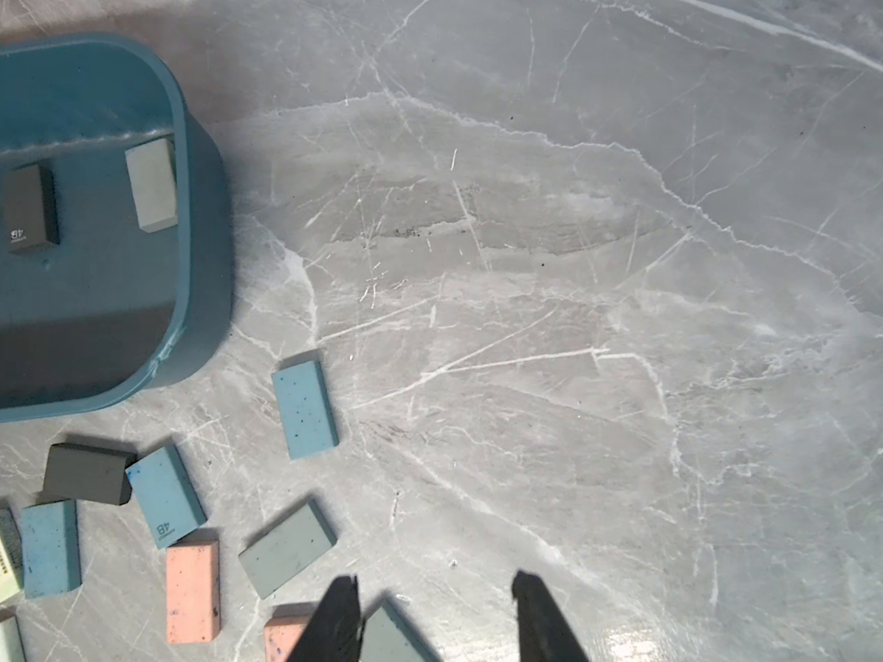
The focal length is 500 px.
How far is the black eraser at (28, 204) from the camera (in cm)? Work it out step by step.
True size ≈ 4.7 cm
Edge pixels: (24, 166), (34, 250)
Size in pixels = √((34 − 24)² + (250 − 166)²) = 85 px
Distance from the camera = focal length × true size / size in pixels = 500 × 4.7 / 85 = 27.6 cm
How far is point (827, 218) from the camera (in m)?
0.263
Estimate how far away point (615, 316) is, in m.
0.265
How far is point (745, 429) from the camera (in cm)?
25.4
